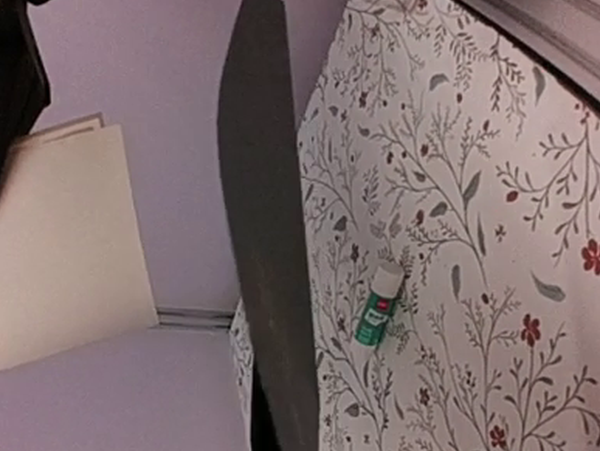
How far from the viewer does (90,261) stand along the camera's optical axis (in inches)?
7.75

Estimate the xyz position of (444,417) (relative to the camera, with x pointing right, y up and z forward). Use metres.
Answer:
(0.105, -0.139, 0.357)

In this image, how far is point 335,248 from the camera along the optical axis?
57.2 cm

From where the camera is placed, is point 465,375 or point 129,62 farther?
point 129,62

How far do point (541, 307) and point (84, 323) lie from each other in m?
0.245

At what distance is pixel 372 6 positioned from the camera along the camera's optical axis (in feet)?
1.790

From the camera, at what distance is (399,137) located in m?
0.468

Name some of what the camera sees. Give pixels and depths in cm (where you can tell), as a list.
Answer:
- small teal-white tube (377, 304): 43.5 cm
- envelope (265, 222)

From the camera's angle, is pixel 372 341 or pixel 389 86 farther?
pixel 389 86

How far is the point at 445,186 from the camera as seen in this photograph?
15.51 inches

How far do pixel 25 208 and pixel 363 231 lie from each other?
0.358 metres

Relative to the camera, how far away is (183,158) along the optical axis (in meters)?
0.786

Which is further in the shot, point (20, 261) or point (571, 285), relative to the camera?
point (571, 285)

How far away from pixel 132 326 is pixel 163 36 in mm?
562

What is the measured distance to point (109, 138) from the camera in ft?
0.713

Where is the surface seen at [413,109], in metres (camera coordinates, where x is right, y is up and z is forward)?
(0.098, 0.103, 0.450)

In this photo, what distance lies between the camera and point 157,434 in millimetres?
798

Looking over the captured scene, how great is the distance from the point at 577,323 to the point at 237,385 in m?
0.748
